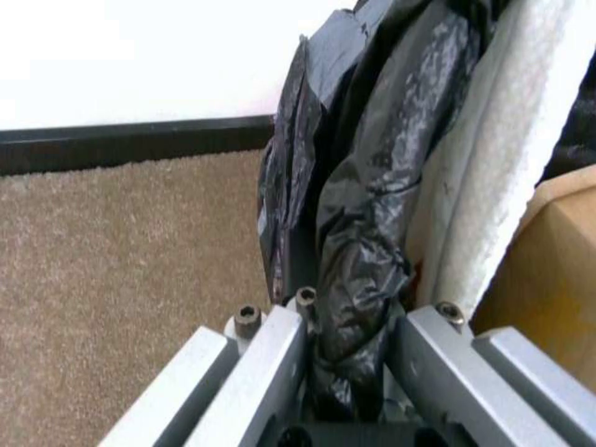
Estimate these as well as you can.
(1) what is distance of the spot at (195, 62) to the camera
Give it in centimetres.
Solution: ~31.1 centimetres.
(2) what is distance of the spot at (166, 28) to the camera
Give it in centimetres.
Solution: ~27.3 centimetres.
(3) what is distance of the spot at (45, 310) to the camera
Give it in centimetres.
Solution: ~30.7 centimetres.
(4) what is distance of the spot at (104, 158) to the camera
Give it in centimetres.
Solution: ~35.0 centimetres.
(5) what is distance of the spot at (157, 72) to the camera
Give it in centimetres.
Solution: ~30.7 centimetres.
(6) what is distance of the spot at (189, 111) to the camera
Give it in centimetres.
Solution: ~35.2 centimetres.
